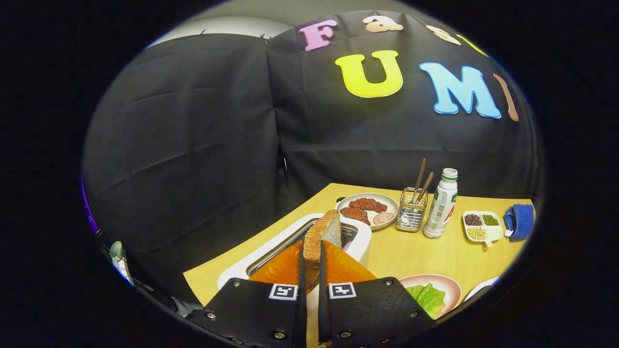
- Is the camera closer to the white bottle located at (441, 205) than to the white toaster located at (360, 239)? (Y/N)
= N
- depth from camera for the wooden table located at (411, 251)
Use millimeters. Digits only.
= 295
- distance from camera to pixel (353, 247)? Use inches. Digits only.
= 6.4
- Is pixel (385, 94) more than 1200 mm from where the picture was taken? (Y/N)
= N
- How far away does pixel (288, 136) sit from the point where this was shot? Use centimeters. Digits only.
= 93.7
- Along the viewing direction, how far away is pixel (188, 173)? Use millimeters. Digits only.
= 550
